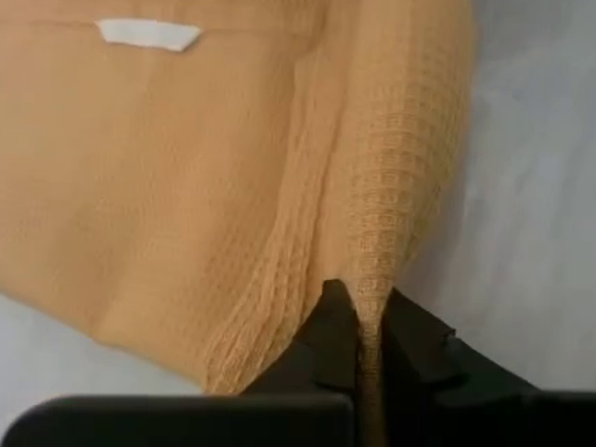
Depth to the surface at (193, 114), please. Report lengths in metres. 0.186
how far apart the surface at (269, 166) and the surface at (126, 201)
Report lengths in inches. 2.5
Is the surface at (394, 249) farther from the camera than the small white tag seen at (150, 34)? no
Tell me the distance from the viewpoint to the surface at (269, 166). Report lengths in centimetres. 16.4
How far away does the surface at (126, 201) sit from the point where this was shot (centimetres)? 18.4
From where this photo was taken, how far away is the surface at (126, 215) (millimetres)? 182
